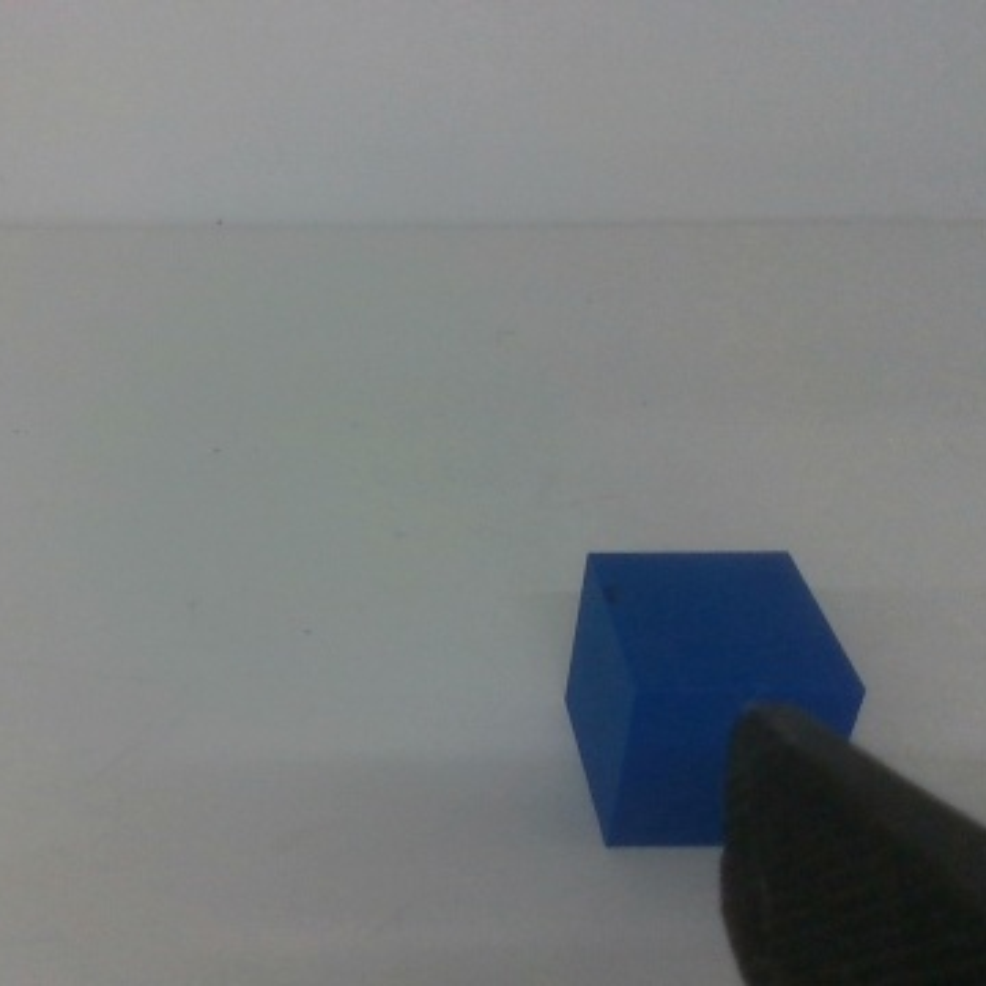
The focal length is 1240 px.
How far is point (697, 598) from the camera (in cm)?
29.1
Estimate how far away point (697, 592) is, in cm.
29.3
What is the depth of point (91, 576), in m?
0.383
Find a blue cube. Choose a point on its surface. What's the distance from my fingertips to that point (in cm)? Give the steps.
Where the fingertips would meet: pixel (358, 816), depth ≈ 11.9 cm
Blue cube: pixel (713, 694), depth ≈ 26.6 cm
Ahead = object depth - fingertip depth = 26.6 - 11.9 = 14.7 cm
Right of the fingertips ≈ 8.1 cm
Down from the fingertips ≈ 1.2 cm
Total distance = √(ahead² + right² + down²) = √(14.7² + 8.1² + 1.2²) = 16.8 cm
